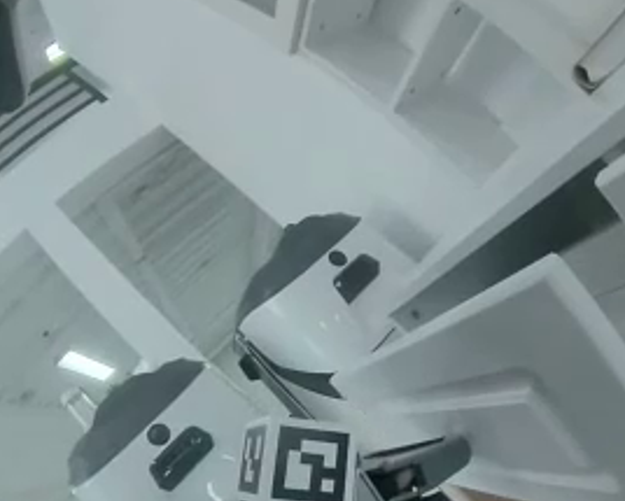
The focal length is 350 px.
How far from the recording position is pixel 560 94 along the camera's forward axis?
67.0 centimetres

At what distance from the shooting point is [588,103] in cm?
43.7

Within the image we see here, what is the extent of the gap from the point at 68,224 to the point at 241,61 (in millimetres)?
1222

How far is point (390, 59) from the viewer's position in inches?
32.50

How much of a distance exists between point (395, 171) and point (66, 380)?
3.812 meters

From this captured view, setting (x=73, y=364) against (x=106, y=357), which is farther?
(x=106, y=357)

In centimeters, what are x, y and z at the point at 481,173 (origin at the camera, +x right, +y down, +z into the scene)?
(33.7, -16.9, 70.6)

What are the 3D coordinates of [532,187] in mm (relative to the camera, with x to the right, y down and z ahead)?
(160, -54, 246)

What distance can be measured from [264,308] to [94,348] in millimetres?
3254

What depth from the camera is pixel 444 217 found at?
1.127 meters

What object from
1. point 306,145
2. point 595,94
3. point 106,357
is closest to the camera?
point 595,94

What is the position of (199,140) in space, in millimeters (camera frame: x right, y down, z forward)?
(-614, -627, 1986)

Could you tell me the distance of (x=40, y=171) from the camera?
1869 millimetres

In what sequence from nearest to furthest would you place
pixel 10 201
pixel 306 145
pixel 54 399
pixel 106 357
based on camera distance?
pixel 306 145 → pixel 10 201 → pixel 54 399 → pixel 106 357

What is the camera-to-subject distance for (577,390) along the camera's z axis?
147mm

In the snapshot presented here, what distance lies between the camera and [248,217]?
14.046ft

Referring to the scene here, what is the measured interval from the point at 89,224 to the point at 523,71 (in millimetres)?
2551

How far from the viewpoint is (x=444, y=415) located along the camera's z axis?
27.3cm

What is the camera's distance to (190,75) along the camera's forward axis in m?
1.625

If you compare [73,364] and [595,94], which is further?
[73,364]

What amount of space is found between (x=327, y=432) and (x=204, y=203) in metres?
3.477

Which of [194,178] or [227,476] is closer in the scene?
[227,476]

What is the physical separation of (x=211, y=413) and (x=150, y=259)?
2.832m
